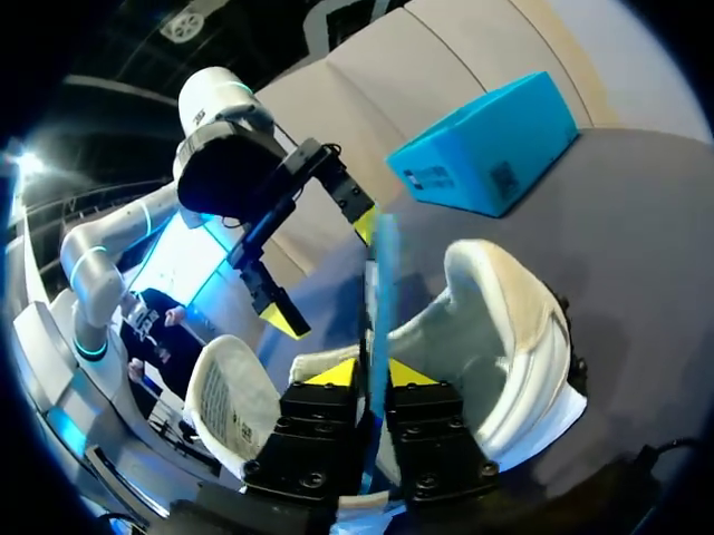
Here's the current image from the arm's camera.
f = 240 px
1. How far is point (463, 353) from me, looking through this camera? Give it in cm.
12.5 cm
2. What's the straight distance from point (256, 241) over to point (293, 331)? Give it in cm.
8.3 cm
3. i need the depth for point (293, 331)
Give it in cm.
17.0 cm
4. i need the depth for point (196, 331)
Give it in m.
1.838 m
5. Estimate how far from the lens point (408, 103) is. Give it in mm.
1427 mm
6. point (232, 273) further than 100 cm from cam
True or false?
True
